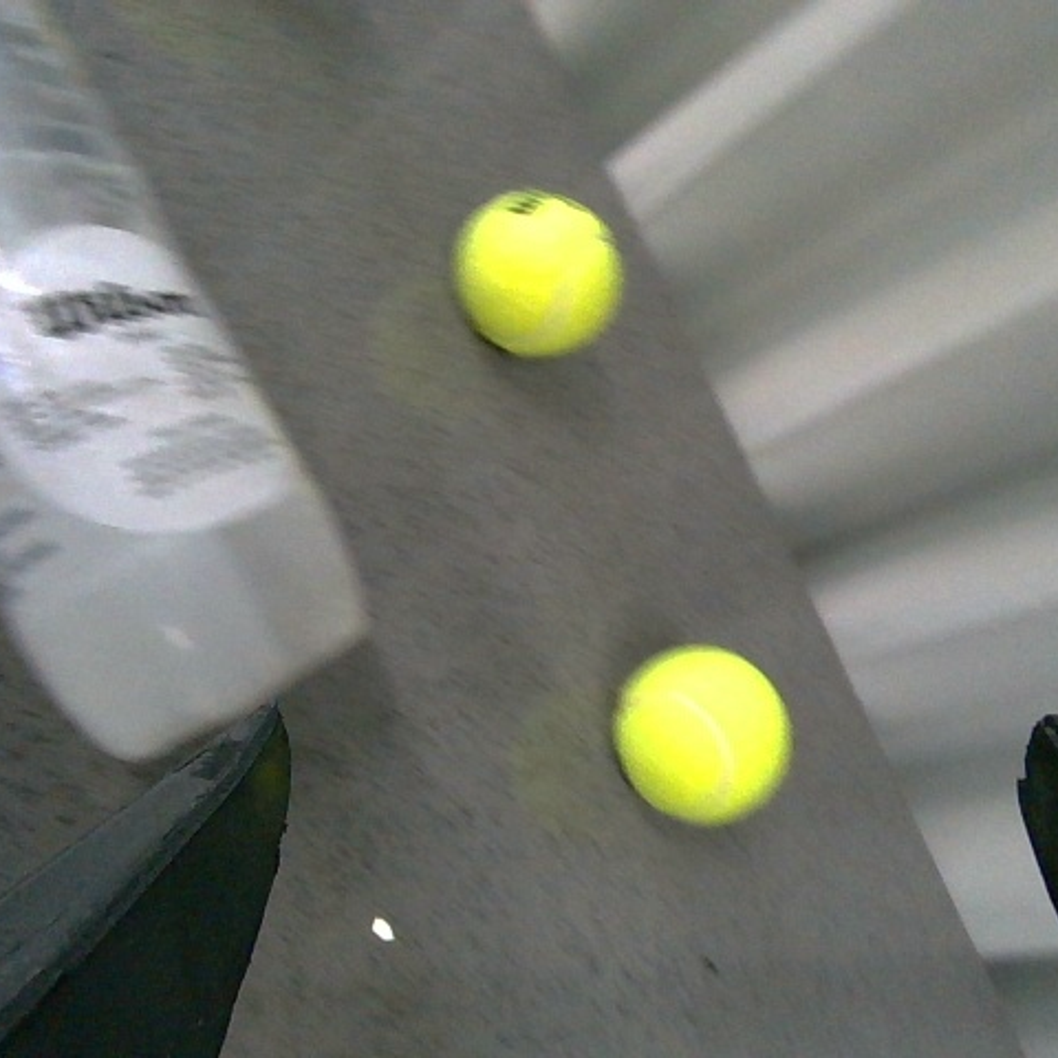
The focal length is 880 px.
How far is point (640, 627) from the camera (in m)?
0.405
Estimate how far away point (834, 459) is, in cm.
52.1
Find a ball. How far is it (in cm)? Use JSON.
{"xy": [538, 276], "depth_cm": 35.8}
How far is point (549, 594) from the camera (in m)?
0.370
